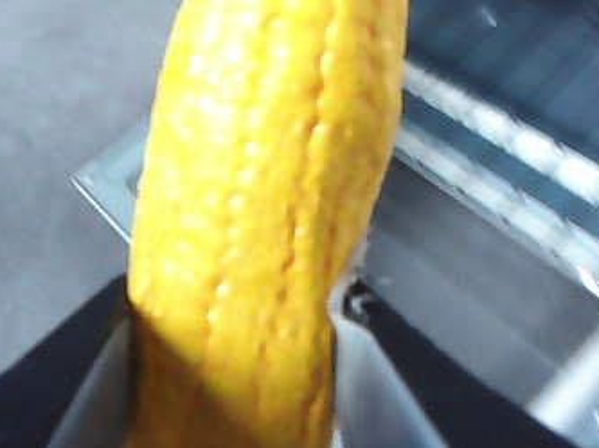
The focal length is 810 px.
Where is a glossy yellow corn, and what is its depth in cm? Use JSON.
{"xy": [268, 159], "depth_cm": 11.0}
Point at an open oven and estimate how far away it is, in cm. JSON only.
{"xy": [581, 71], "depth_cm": 44.5}
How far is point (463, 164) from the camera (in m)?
0.423
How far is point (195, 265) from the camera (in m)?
0.112
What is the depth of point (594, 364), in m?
0.366
